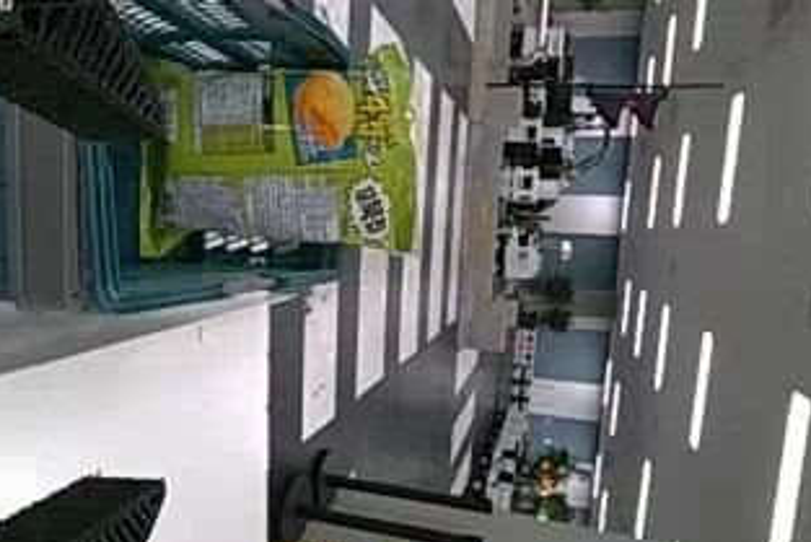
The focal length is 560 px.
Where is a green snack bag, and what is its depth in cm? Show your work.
Location: (283, 162)
Edge pixels: (142, 153), (412, 150)
Span in the image = sqrt((412 - 142)^2 + (153 - 150)^2) = 270 px
Physical span ≈ 22.5 cm
Depth = focal length * physical span / span in the image = 560 * 22.5 / 270 = 46.7 cm
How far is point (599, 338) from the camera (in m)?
14.477
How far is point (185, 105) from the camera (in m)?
0.440
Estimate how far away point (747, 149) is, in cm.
518.5
